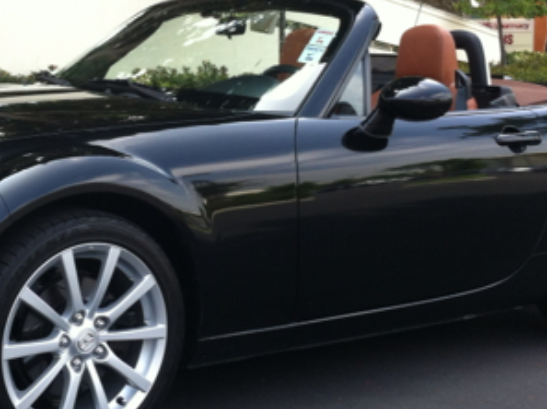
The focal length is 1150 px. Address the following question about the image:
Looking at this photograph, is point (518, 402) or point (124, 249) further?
point (518, 402)

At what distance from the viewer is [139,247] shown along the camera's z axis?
10.9 feet

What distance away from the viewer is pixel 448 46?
4.74 meters

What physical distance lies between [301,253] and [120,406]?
786 millimetres

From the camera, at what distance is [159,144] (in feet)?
11.4

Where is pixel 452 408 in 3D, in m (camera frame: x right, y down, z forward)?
(0.63, 0.72, 4.19)

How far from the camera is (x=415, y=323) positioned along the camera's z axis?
4304mm

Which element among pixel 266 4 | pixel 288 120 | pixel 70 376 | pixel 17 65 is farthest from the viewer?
pixel 17 65

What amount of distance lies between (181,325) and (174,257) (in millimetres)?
211

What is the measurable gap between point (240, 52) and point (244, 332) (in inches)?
45.4

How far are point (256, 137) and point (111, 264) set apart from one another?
711mm

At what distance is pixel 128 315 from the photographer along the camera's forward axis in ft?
11.2

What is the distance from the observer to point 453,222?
4.27 m

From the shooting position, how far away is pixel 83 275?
331 cm

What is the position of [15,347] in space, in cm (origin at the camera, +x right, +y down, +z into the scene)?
(-70, 39, 310)

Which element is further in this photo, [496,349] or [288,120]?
[496,349]

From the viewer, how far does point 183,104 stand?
393 centimetres

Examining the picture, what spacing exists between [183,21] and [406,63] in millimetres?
940

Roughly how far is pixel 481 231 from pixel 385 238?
0.56m

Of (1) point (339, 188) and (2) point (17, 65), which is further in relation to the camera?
(2) point (17, 65)

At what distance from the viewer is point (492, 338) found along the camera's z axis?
17.3ft

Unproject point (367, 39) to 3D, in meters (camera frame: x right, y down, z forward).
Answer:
(0.34, -0.60, 4.24)

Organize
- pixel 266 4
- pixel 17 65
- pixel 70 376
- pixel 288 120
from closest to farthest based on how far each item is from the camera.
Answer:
pixel 70 376 → pixel 288 120 → pixel 266 4 → pixel 17 65
